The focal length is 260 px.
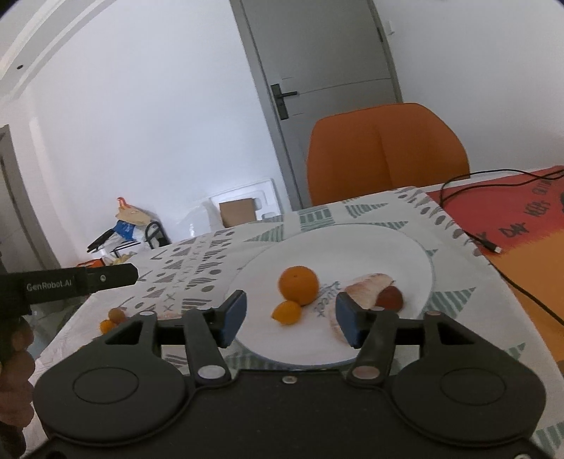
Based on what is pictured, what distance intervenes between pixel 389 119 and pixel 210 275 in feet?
2.171

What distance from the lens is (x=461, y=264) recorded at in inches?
9.60

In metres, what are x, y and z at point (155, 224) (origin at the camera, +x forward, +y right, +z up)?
(1.824, -1.024, 0.072)

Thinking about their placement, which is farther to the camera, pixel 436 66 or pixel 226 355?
pixel 436 66

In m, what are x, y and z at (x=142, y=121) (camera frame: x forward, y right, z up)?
(1.560, -1.064, 0.811)

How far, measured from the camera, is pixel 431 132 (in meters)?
0.647

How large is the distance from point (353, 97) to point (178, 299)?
1.576 metres

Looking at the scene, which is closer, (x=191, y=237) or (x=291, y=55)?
(x=291, y=55)

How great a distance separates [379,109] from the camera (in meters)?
0.714

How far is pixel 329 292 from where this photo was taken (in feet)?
0.916

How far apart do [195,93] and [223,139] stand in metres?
0.384

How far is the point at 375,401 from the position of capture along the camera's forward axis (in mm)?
46

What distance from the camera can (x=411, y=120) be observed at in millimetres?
671

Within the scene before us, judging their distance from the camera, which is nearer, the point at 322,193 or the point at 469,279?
the point at 469,279

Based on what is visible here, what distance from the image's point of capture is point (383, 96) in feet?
4.764

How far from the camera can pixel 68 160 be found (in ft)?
5.453

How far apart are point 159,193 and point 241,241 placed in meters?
1.630
